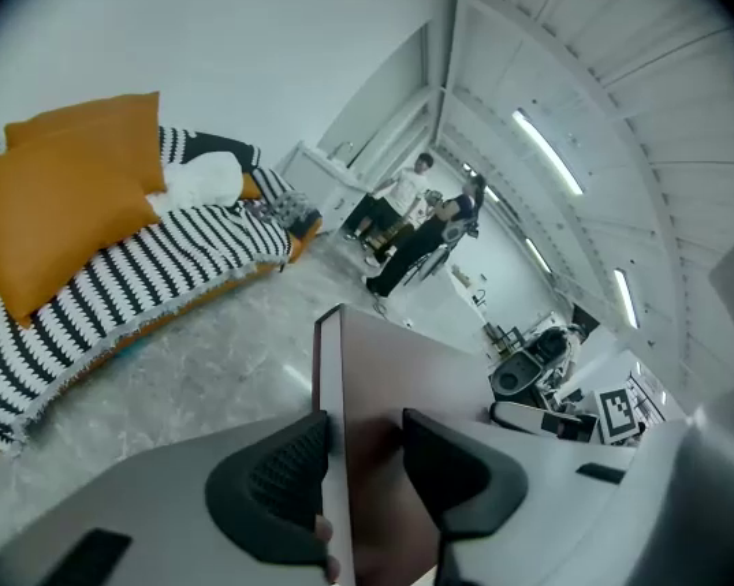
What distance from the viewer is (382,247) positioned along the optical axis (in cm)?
313.3

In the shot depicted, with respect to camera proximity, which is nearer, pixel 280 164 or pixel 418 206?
pixel 280 164

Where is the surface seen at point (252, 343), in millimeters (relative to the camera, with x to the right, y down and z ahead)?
(-605, 258, 980)

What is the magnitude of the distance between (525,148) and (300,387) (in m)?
4.243

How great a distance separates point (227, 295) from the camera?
1.057m

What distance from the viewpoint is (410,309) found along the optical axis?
115.78 inches

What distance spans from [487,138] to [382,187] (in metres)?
2.478

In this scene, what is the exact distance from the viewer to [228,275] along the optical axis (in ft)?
2.464

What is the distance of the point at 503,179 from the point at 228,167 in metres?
5.565

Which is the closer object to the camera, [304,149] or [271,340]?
[271,340]

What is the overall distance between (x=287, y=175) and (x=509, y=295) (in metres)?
6.384

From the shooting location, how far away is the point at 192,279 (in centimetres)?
59.4

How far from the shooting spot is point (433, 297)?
3.635 m

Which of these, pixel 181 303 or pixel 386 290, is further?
pixel 386 290

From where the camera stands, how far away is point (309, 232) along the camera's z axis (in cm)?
129.2

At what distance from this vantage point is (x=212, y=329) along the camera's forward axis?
864mm

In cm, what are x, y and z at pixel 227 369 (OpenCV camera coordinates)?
(-63.9, 33.9, 79.5)

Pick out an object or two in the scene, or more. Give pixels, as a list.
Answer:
- book (375,469)
- sofa (79,238)
